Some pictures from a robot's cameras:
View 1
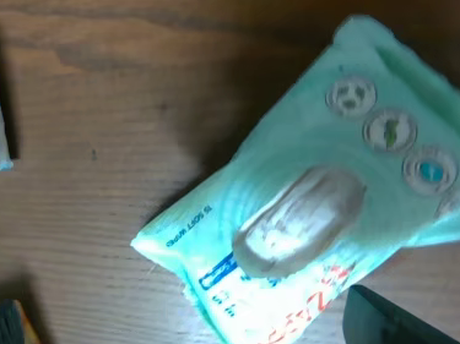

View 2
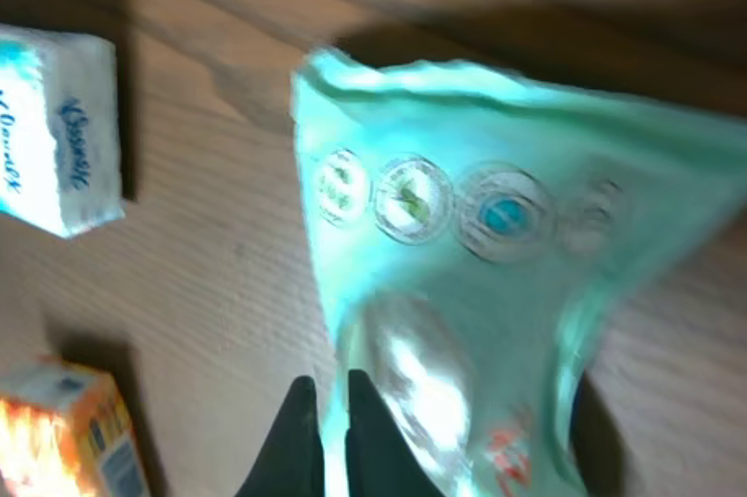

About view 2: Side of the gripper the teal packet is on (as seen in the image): right
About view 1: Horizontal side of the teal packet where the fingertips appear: left
